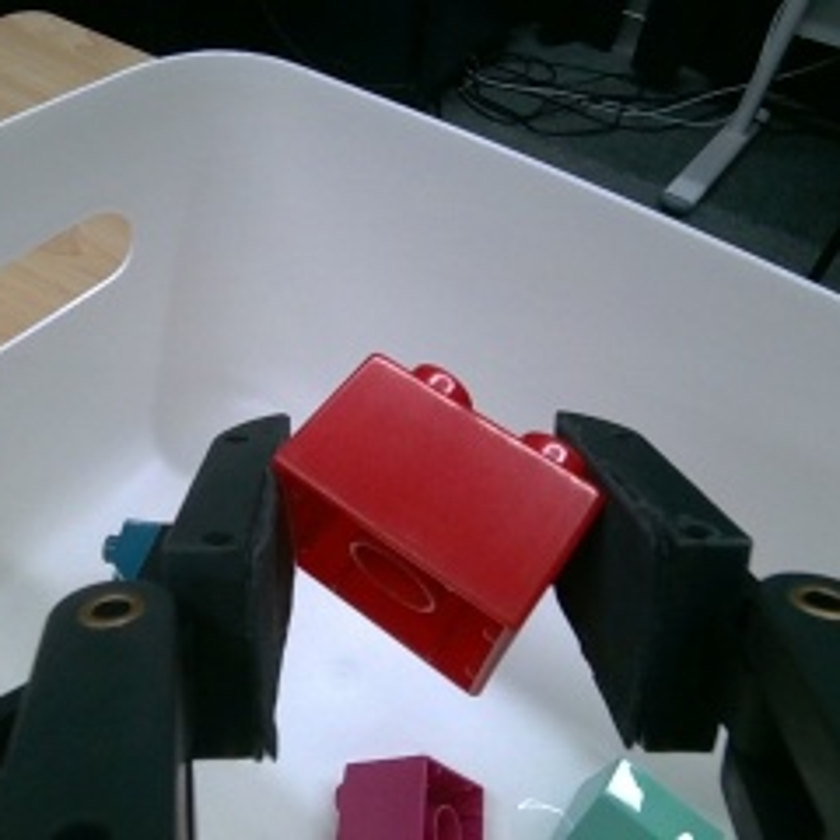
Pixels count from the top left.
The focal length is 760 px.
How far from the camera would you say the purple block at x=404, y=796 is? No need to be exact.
about 8 in

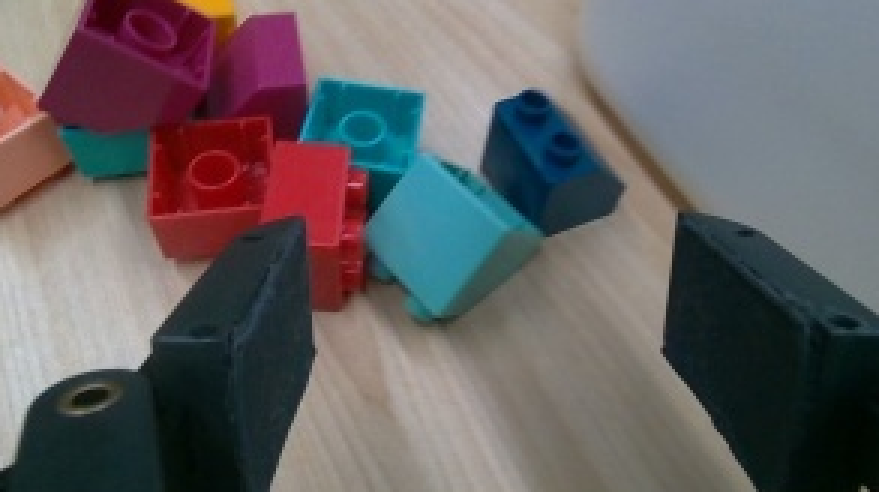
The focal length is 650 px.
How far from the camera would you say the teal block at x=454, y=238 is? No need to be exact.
about 6 in

